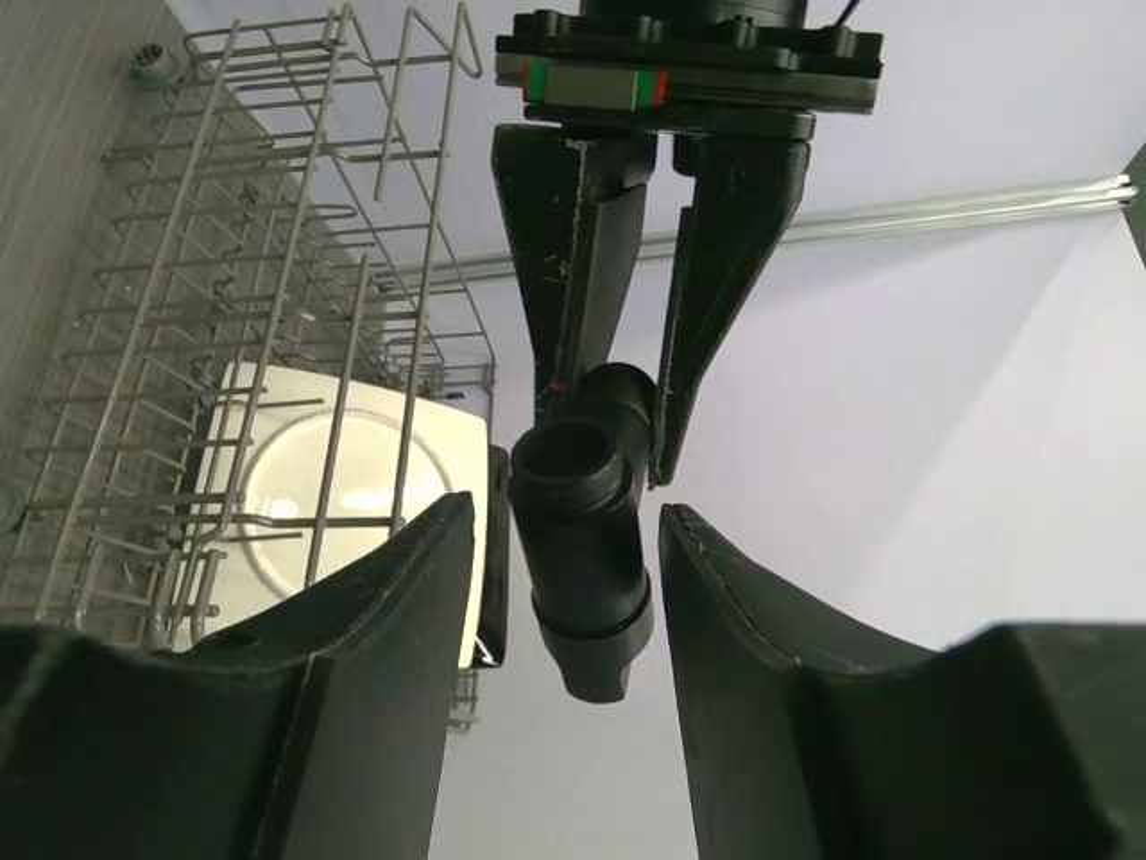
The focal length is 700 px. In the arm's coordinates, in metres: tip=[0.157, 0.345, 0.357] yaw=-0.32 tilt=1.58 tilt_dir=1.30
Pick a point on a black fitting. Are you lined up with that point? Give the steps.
Black fitting: at (579, 464)
Where the gripper would land, going straight down: left of the picture
Offset right in the picture ≈ -0.028 m (measured parallel to the ground, though from here the point appears right of the landing spot)
Offset up in the picture ≈ -0.010 m
Picture right, in the arm's axes = (cos(yaw), sin(yaw)) = (cos(-0.32), sin(-0.32)) = (0.949, -0.315)
Picture up, in the arm's axes = (-sin(yaw), cos(yaw)) = (0.315, 0.949)
Move = offset right × picture right + offset up × picture up = -0.028 × (0.949, -0.315) + (-0.010) × (0.315, 0.949) = (-0.030, -0.001) m
Target = tip + move = (0.157, 0.345) + (-0.030, -0.001) = (0.127, 0.344) m
Distance to move = √((-0.030)² + (-0.001)²) = 0.030 m
Lined up (within 0.02 m)? 0.030 ≥ 0.02, so no
